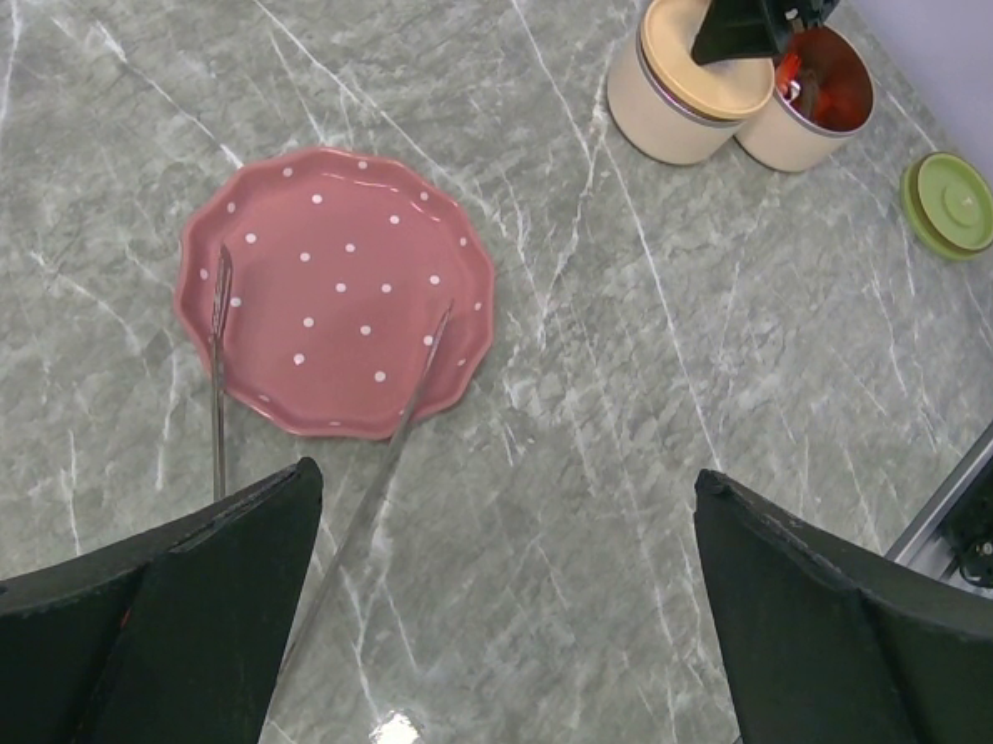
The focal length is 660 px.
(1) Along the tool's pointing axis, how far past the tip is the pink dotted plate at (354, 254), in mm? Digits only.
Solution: 270
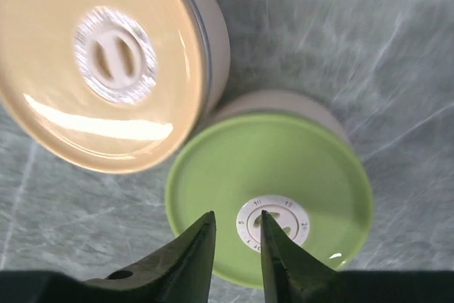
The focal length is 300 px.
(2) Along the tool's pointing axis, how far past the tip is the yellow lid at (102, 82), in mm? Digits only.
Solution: 53
